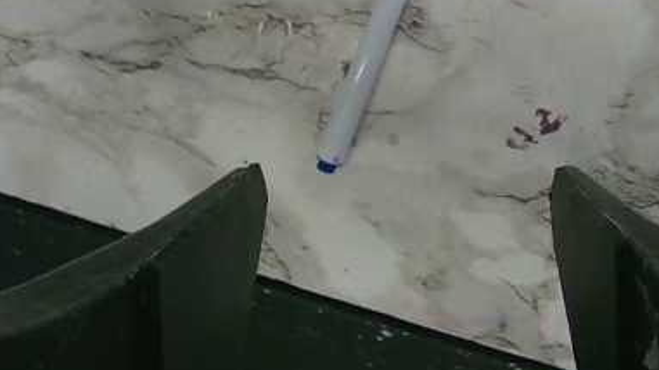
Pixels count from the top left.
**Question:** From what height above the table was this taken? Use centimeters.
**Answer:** 22.5 cm.

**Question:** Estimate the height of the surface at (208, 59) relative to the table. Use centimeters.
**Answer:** 0.0 cm.

